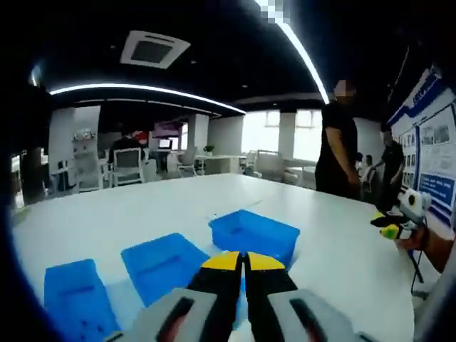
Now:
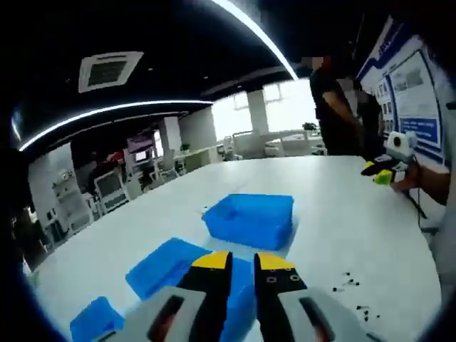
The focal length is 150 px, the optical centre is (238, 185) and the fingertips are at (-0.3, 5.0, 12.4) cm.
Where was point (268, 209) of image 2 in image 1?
[274, 234]
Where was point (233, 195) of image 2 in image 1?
[243, 211]
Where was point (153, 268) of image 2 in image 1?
[149, 254]
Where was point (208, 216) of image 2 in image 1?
[215, 224]
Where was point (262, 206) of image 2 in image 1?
[268, 231]
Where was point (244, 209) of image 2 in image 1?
[250, 228]
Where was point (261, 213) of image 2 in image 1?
[265, 236]
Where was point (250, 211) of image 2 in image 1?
[256, 232]
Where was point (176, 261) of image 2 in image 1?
[173, 255]
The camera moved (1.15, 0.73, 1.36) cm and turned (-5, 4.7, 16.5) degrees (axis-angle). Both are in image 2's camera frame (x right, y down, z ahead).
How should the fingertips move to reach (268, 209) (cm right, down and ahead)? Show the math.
Match in image 1: (274, 234)
Lens distortion: small
Corrected for the turn = (274, 234) rotated by (5, -4.7, -16.5) degrees = (271, 209)
Parallax in x = 271 - 268 = 3 px, too small to triangulate
Depth ≈ 34.2 cm
Right of the camera ≈ 7.0 cm
Down from the camera ≈ 5.6 cm
Offset = (right, down, depth) - fingertips = (7.0, 5.6, 34.2) - (-0.3, 5.0, 12.4) = (7.3, 0.6, 21.8) cm
Between the fingers? no
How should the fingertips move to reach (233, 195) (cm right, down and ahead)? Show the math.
Match in image 1: (243, 211)
Lens distortion: small
Corrected for the turn = (243, 211) rotated by (5, -4.7, -16.5) degrees = (236, 197)
Parallax in x = 236 - 233 = 3 px, too small to triangulate
Depth ≈ 38.3 cm
Right of the camera ≈ -1.4 cm
Down from the camera ≈ 2.7 cm
Offset = (right, down, depth) - fingertips = (-1.4, 2.7, 38.3) - (-0.3, 5.0, 12.4) = (-1.1, -2.3, 25.9) cm
Between the fingers? no
